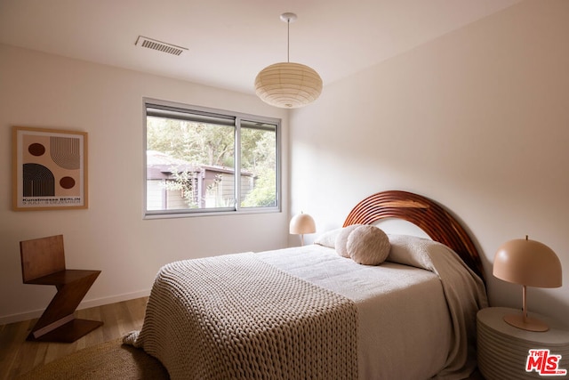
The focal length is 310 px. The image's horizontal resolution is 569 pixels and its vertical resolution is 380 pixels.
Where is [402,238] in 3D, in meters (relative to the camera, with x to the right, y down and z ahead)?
(0.99, 0.41, 2.58)

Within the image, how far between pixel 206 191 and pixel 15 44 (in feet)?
7.37

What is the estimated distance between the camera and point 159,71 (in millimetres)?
3338

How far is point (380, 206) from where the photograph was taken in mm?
3051

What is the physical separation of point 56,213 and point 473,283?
3.67 metres

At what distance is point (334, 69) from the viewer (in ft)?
10.8

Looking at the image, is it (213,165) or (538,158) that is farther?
(213,165)

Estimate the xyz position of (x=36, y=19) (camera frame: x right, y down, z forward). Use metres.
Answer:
(-1.86, -1.28, 2.30)

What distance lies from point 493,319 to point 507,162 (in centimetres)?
109

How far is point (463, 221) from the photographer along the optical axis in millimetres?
2463

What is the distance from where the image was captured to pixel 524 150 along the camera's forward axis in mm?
2123

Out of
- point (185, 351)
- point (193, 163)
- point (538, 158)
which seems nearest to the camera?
point (185, 351)

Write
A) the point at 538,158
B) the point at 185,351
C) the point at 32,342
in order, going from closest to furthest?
1. the point at 185,351
2. the point at 538,158
3. the point at 32,342

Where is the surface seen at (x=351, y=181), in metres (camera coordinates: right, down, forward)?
(0.75, -0.10, 3.45)

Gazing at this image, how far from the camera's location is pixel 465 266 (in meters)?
2.33

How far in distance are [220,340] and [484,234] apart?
209 cm

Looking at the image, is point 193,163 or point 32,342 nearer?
point 32,342

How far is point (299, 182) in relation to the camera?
4.27 m

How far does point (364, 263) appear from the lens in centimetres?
251

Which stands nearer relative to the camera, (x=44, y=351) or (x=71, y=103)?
(x=44, y=351)

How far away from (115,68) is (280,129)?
2133 millimetres

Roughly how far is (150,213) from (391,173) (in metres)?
2.66

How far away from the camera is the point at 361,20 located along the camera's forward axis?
231 cm
